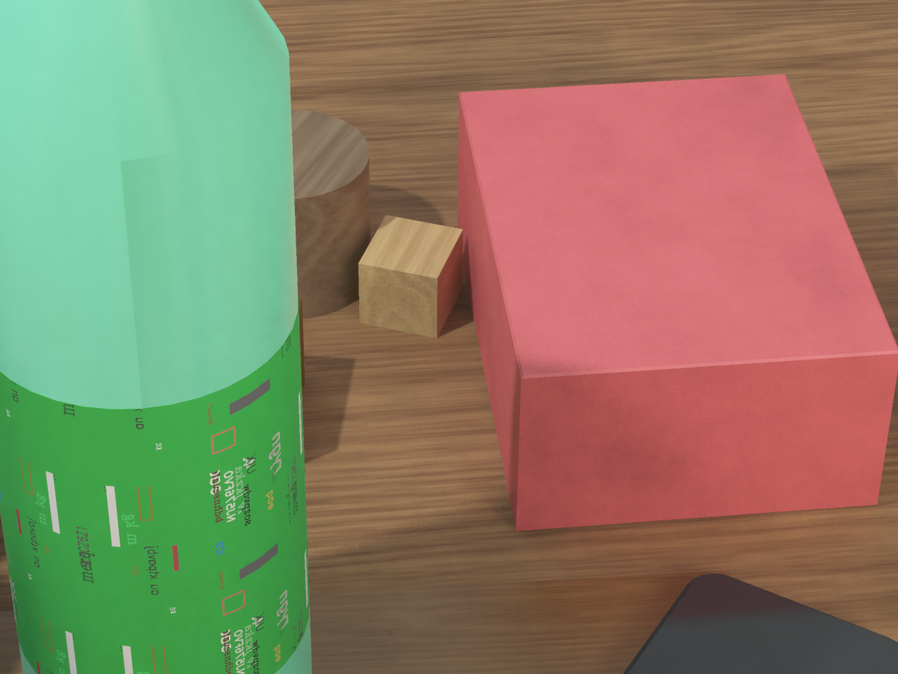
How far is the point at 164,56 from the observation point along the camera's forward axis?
59.6 centimetres

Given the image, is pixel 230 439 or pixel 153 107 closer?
pixel 153 107

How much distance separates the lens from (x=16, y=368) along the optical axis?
649 mm

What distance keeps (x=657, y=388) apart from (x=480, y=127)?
150 mm

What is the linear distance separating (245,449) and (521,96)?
29.5 centimetres

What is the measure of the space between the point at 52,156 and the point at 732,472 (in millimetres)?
316

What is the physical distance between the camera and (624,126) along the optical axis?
2.991 ft

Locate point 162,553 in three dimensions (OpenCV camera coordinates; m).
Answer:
(-0.078, 0.059, 0.677)

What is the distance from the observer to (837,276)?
33.07 inches

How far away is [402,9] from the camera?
1.107 metres

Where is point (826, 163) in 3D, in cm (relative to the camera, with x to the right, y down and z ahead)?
(15.4, -7.1, 101.4)

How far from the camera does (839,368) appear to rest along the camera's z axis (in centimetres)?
81.0

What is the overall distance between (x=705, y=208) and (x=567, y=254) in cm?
5.6

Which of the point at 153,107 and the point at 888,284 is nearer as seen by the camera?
the point at 153,107

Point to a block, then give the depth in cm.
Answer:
[410,275], 90.7 cm

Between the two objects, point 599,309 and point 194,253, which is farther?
point 599,309

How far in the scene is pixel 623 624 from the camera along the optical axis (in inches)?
31.59

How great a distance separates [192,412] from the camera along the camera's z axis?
65.0 cm
